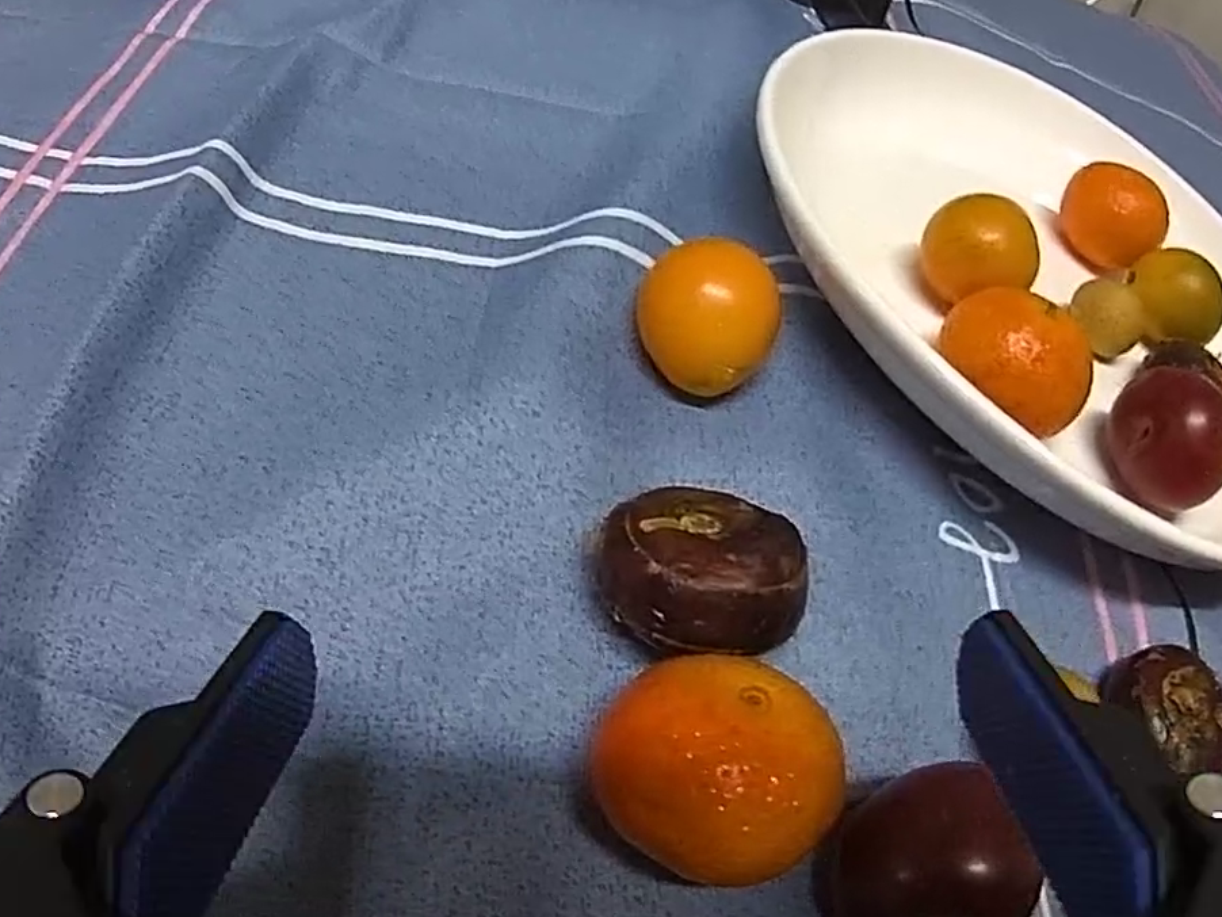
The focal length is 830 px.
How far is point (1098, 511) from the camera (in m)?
0.172
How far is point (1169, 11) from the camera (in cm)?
98.3
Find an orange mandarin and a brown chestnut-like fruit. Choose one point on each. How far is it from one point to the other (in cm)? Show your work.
Orange mandarin: at (715, 768), depth ≈ 11.7 cm
Brown chestnut-like fruit: at (705, 569), depth ≈ 14.7 cm
Offset across the image ≈ 2.5 cm
Depth offset = 14.7 − 11.7 = 3.0 cm
Distance = √(offset across the image² + depth offset²) = √(2.5² + 3.0²) = 3.9 cm
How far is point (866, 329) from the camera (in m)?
0.199
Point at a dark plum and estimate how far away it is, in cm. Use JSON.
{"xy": [928, 859], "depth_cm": 11.5}
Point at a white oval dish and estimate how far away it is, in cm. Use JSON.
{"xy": [862, 129], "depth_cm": 29.4}
